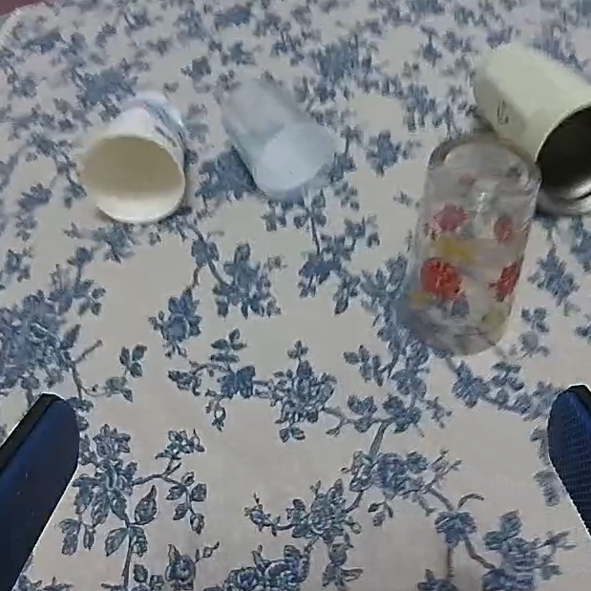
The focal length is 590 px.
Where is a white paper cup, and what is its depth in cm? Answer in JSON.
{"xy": [133, 179], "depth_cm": 37.9}
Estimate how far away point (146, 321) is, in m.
0.332
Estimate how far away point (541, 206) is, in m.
0.381
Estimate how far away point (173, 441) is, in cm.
27.5
